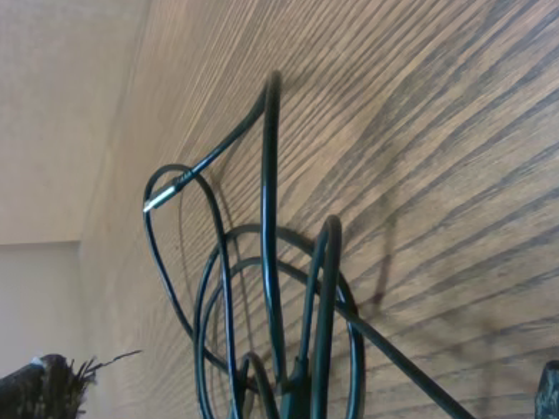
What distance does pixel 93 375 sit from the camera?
38.24 inches

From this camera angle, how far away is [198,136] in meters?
0.338

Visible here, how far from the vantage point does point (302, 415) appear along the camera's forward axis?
0.216 metres

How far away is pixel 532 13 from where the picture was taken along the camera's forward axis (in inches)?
4.52

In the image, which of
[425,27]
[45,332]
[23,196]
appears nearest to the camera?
[425,27]

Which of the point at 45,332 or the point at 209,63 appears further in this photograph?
the point at 45,332

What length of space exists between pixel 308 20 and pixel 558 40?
11.9 cm

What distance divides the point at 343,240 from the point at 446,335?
0.060m

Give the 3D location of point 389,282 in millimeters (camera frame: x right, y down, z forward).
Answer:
(41, 27, 169)

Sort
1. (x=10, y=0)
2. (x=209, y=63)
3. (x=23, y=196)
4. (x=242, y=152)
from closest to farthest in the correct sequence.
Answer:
1. (x=242, y=152)
2. (x=209, y=63)
3. (x=10, y=0)
4. (x=23, y=196)

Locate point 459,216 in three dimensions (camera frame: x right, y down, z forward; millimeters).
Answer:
(56, 2, 139)

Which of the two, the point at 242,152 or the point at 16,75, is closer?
the point at 242,152

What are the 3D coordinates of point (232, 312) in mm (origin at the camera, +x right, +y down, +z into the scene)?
(-30, 66, 301)

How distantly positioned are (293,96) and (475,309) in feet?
0.425

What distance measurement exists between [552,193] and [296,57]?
0.138 m

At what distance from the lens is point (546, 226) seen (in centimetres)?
11.5

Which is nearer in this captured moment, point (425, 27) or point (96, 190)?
point (425, 27)

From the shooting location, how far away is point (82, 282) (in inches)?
40.96

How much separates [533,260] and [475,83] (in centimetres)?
5.3

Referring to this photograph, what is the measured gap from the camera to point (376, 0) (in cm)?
16.6

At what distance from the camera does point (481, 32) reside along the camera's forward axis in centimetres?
12.8

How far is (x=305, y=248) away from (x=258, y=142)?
0.072 m

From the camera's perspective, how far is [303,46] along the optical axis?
0.210 meters
